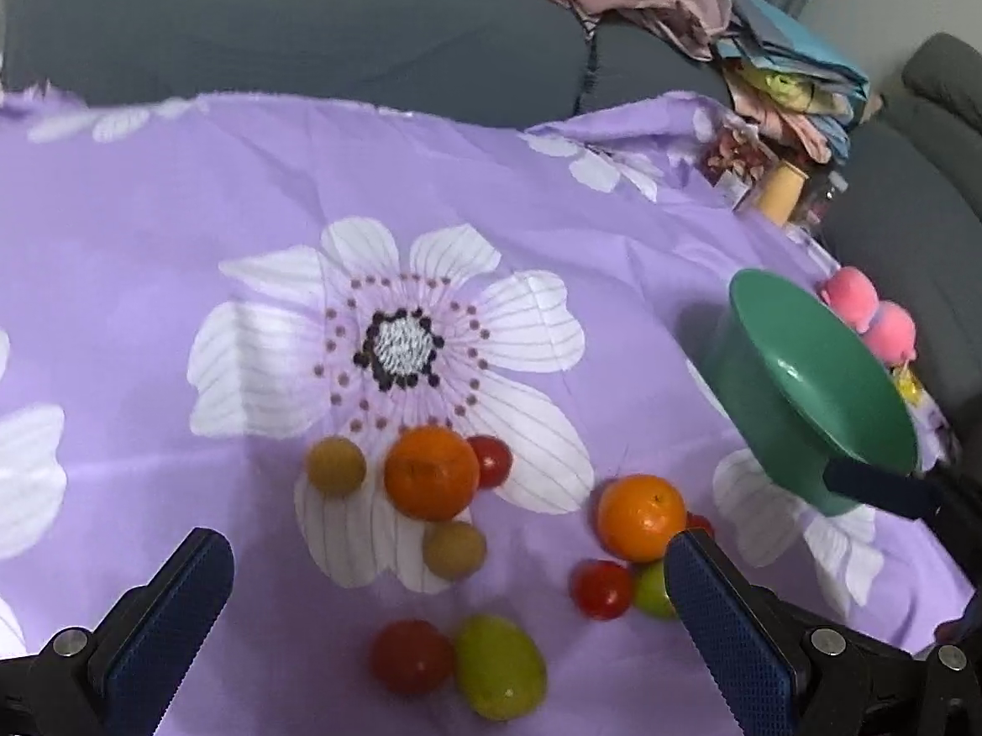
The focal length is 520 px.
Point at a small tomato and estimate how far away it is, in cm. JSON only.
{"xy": [489, 461], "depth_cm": 24.6}
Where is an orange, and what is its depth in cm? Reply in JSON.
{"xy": [432, 472], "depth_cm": 21.5}
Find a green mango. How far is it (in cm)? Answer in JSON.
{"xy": [500, 667], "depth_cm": 17.1}
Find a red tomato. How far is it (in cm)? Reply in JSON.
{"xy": [412, 656], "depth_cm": 16.9}
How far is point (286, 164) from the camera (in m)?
0.393
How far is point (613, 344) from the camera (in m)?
0.326
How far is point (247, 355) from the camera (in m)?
0.235
